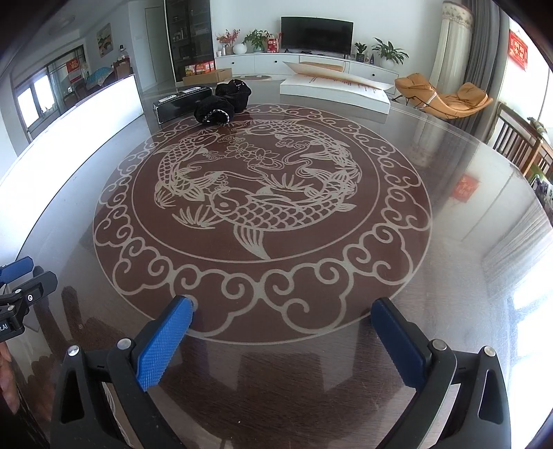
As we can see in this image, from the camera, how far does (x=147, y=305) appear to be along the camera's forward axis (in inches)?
4.44

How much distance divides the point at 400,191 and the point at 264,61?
292.9 centimetres

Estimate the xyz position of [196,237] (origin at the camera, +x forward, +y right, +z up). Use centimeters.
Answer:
(14.3, -6.0, 0.0)

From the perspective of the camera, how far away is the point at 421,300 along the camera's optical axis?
0.114 meters

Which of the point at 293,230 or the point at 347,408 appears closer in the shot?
the point at 347,408

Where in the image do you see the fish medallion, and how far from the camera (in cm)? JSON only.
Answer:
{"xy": [255, 193], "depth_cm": 16.9}

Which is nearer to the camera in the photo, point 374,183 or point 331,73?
point 374,183

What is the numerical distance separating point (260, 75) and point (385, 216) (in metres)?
2.986

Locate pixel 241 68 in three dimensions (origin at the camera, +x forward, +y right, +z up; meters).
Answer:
(2.176, -0.529, 2.298)

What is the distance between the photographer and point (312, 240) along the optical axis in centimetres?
14.2

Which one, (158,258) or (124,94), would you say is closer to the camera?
(158,258)

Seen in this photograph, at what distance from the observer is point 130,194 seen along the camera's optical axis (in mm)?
175

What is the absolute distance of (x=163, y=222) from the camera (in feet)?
0.498

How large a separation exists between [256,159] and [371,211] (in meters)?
0.117

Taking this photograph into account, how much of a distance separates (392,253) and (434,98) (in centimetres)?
185.9

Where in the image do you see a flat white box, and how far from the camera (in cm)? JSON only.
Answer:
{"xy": [331, 91], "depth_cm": 30.8}

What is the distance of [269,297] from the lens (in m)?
0.119

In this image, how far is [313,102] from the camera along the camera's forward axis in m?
0.309

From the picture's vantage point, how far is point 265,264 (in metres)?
0.132
